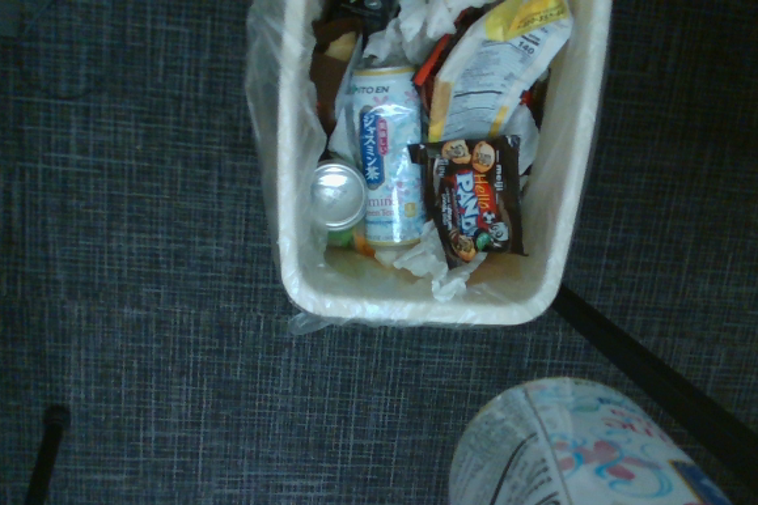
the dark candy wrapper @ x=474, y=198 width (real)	8 centimetres
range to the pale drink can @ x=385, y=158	62 centimetres
